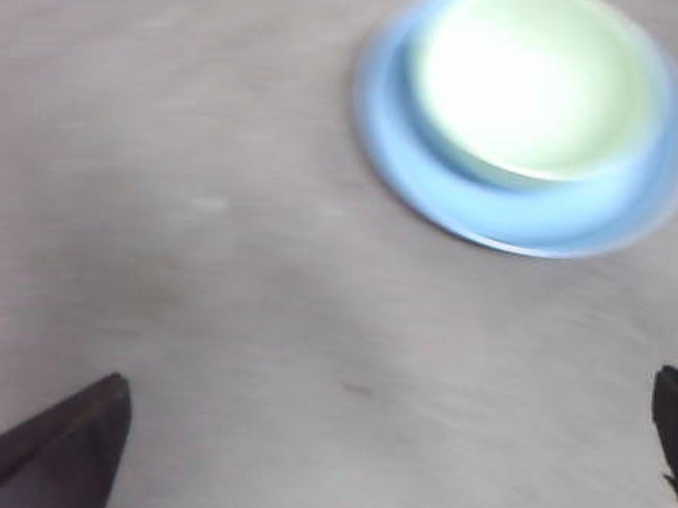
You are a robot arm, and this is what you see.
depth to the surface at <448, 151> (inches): 15.8
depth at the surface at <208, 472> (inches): 13.6
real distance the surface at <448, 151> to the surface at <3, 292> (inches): 9.7
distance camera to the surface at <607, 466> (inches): 14.1
